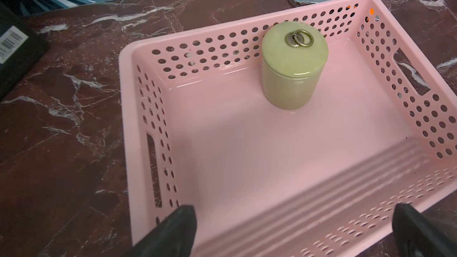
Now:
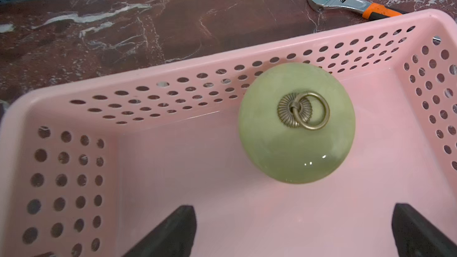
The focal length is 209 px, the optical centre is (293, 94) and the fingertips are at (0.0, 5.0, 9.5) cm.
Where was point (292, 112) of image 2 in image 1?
[294, 39]
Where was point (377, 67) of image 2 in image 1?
[340, 38]
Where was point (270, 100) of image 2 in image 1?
[280, 36]
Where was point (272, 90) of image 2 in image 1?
[280, 31]
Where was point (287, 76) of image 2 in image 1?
[287, 25]
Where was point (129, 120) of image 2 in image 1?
[177, 75]
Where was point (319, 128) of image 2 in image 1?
[309, 46]
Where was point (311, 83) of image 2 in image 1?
[302, 27]
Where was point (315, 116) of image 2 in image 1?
[306, 41]
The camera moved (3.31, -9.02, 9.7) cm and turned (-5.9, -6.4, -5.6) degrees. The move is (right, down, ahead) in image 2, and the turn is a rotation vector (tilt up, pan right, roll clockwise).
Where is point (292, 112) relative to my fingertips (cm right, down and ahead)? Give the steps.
In image 1: (294, 39)
Lens distortion: small, but non-square pixels can throw off triangulation
Estimated depth: about 12.9 cm
Right of the camera = (x - centre x) * depth / focal length = (292 - 293) * 12.9 / 209 = -0.1 cm
Down from the camera = (y - centre y) * depth / focal length = (112 - 94) * 12.9 / 209 = 1.1 cm
From the fingertips = (right, down, depth) - fingertips = (-0.1, 1.1, 12.9) - (0.0, 5.0, 9.5) = (-0.1, -3.9, 3.4) cm
Between the fingers? no
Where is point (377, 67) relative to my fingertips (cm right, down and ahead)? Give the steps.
In image 1: (340, 38)
Lens distortion: small, but non-square pixels can throw off triangulation
Estimated depth: about 24.9 cm
Right of the camera: about 10.0 cm
Down from the camera: about -3.0 cm
From the fingertips = (right, down, depth) - fingertips = (10.0, -3.0, 24.9) - (0.0, 5.0, 9.5) = (10.0, -8.0, 15.4) cm
Between the fingers? no
